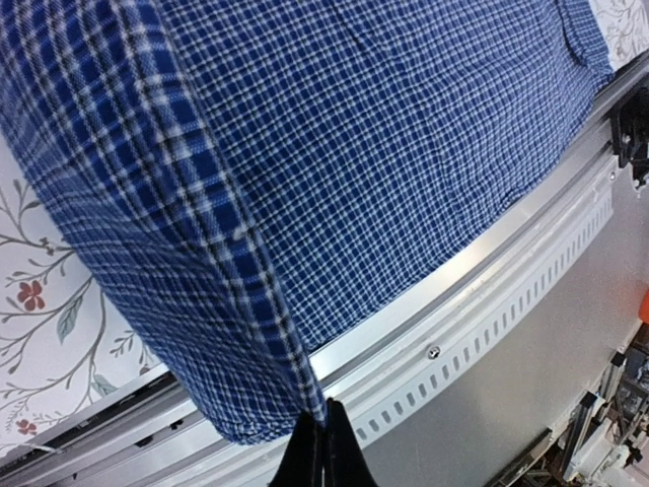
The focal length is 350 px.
The spot at x=434, y=289 lies at roughly 20.8 cm from the camera.
The spot at x=387, y=440 lies at roughly 23.8 cm from the camera.
The spot at x=55, y=241 lies at roughly 12.0 cm from the camera.
